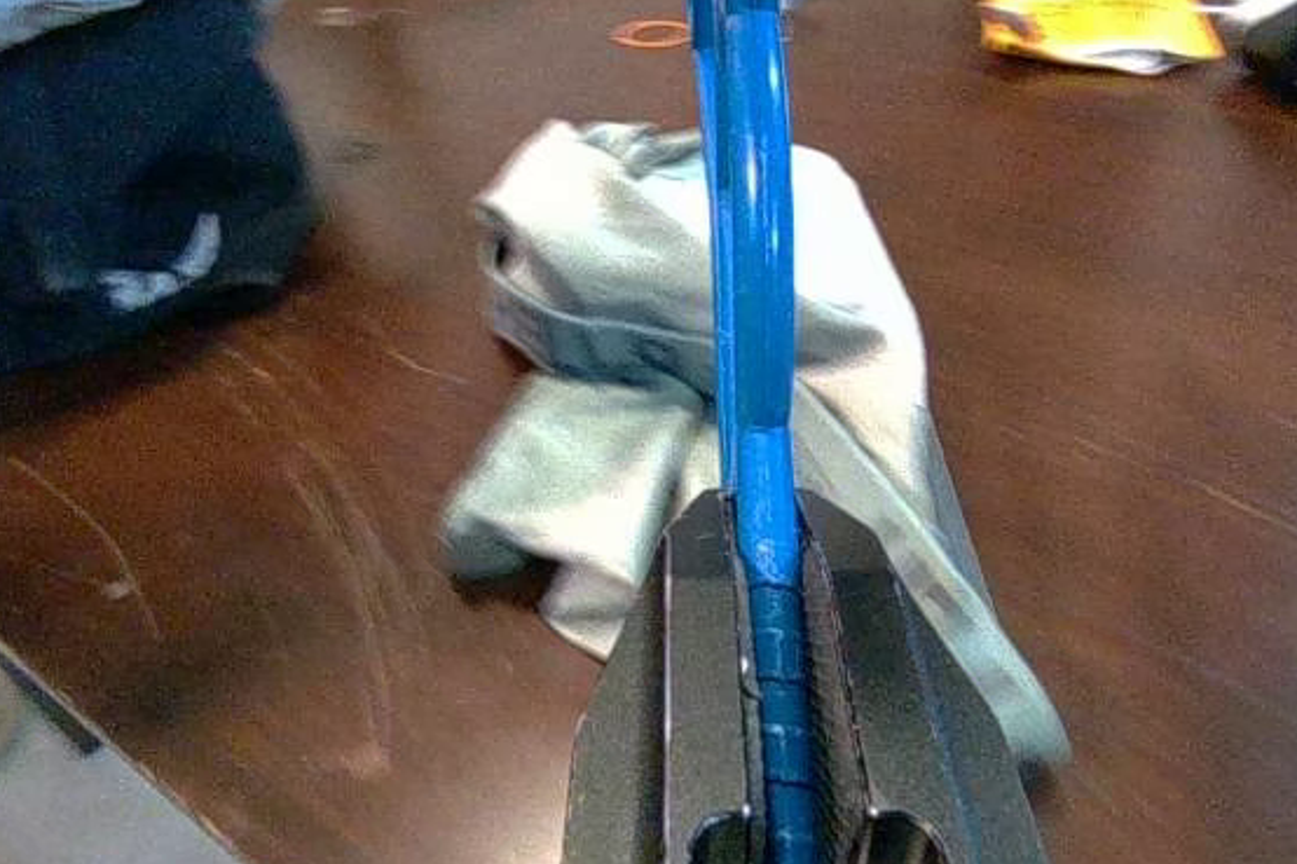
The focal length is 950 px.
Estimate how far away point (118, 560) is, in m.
0.29
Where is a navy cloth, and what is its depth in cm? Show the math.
Position in the image: (127, 129)
Edge pixels: (41, 38), (138, 331)
Span in pixels = √((138 - 41)² + (331 - 38)²) = 309 px
Actual span ≈ 11.2 cm
Distance = focal length · actual span / span in pixels = 950 · 11.2 / 309 = 34.4 cm
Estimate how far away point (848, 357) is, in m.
0.33
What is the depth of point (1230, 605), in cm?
24.6
